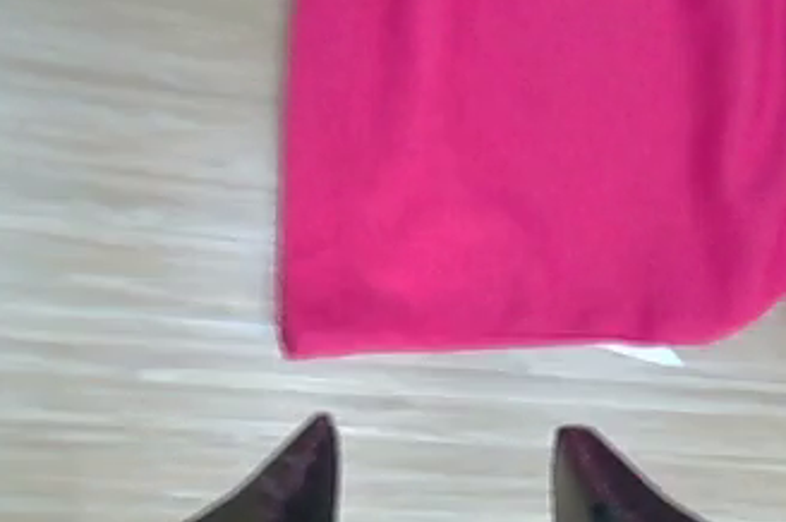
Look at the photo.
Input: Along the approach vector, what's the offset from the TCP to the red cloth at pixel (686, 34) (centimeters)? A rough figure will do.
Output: Approx. 17 cm
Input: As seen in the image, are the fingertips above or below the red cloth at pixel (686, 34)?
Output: Below
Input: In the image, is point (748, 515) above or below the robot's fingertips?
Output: Below
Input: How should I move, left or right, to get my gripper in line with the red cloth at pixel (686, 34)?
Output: Right
